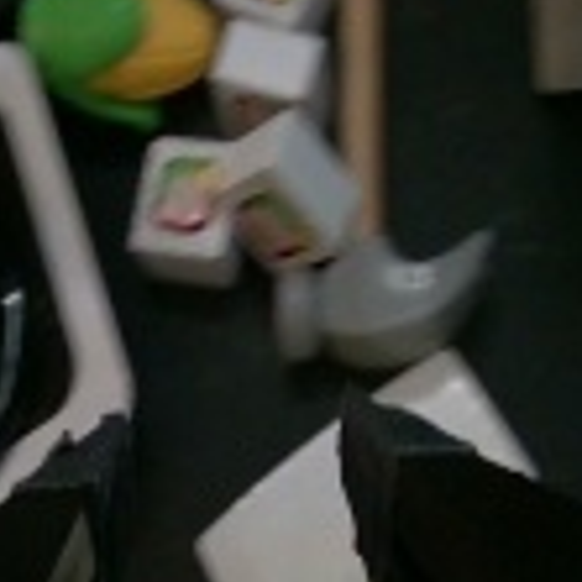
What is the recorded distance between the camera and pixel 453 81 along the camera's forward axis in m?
0.344

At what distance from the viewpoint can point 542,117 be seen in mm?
332

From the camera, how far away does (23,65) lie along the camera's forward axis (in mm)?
359

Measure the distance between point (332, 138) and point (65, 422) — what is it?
137mm

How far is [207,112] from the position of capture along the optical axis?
0.356 meters

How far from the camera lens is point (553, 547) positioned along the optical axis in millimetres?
94

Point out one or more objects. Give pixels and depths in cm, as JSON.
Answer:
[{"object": "white card", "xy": [285, 568], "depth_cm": 28.4}]

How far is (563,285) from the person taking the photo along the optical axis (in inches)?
12.09

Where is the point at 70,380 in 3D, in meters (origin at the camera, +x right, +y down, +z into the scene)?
(-0.086, 0.026, 0.312)

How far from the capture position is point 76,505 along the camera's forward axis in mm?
106

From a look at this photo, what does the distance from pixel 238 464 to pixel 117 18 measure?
146mm

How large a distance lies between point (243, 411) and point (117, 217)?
8.9 centimetres

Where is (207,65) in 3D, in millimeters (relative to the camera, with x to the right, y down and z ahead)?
(-36, -70, 345)

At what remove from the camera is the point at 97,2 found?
13.35 inches

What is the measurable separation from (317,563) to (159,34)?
0.562 ft
